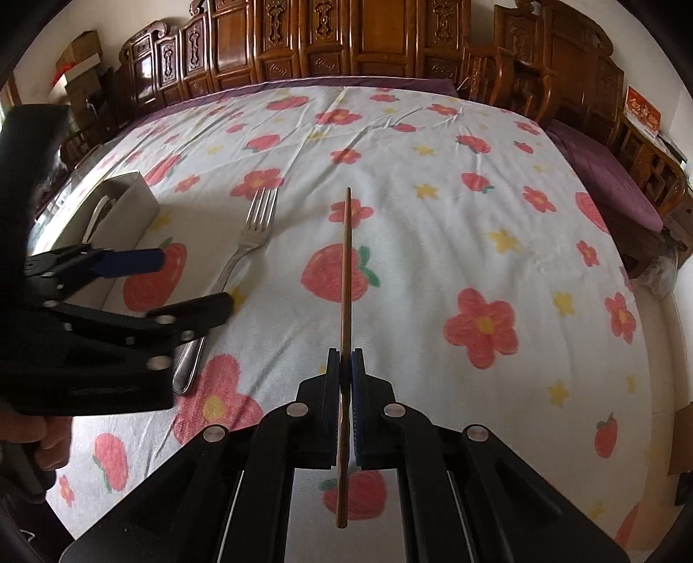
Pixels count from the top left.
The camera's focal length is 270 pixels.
What's the camera's distance to pixel (523, 381)? Reply in plain English.
=> 0.137 meters from the camera.
What's the camera's distance to the brown wooden chopstick at pixel (345, 277)? Reply in plain English.
=> 0.151 meters from the camera.
What's the camera's distance to the table at pixel (433, 195)? Reply in plain English.
=> 0.226 meters from the camera.
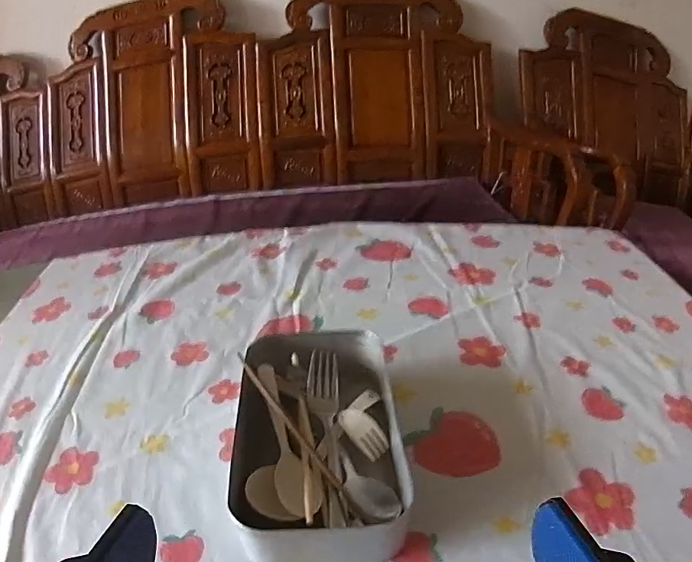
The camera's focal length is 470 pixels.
What's the camera's distance to the counter at pixel (613, 342)? Reply in plain English.
=> 0.507 meters from the camera.
What's the camera's distance to the metal fork at pixel (323, 381)? Reply in plain English.
=> 0.403 meters from the camera.
What's the camera's distance to the grey bin at pixel (319, 538)? Reply in plain English.
=> 0.255 meters from the camera.
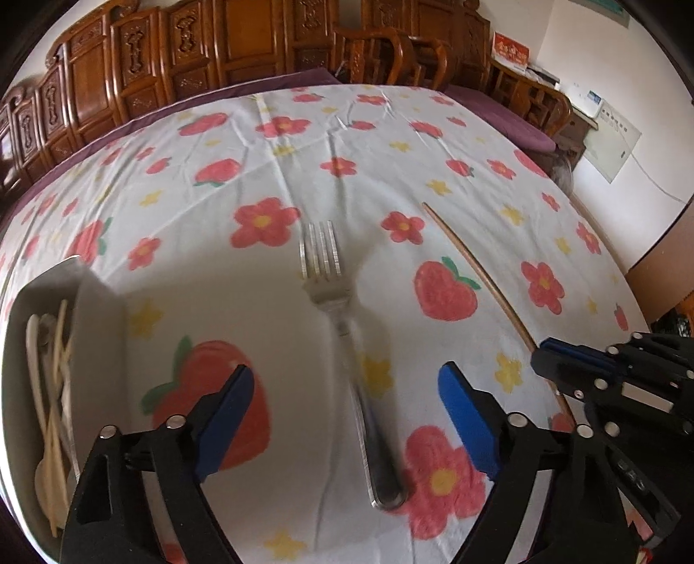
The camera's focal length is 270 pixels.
What's the camera's distance to pixel (481, 272)? Reply in plain English.
=> 0.188 meters from the camera.
What's the camera's distance to the metal fork at pixel (347, 347)? Reply in plain English.
=> 0.151 meters from the camera.
What's the camera's distance to pixel (254, 457)? Reply in plain English.
=> 0.116 meters from the camera.
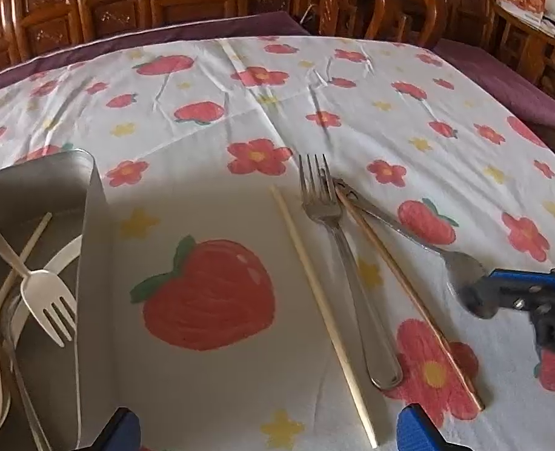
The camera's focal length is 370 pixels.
What's the camera's distance to the metal fork at pixel (346, 269)? Reply in plain English.
=> 0.232 meters from the camera.
What's the camera's distance to the white plastic fork at pixel (46, 299)? Reply in plain English.
=> 0.170 meters from the camera.
What's the camera's distance to the strawberry-print cloth at pixel (210, 99)? Reply in plain English.
=> 0.385 meters from the camera.
